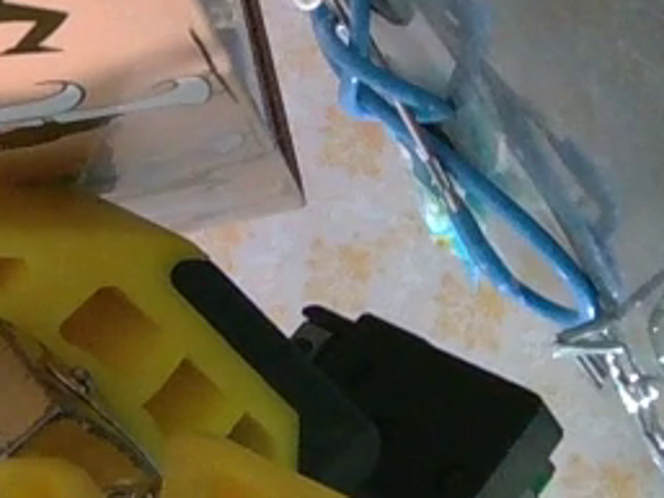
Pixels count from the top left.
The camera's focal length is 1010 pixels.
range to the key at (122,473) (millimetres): 87
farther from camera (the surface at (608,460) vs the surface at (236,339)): surface at (608,460)
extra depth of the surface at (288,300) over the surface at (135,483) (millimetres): 649
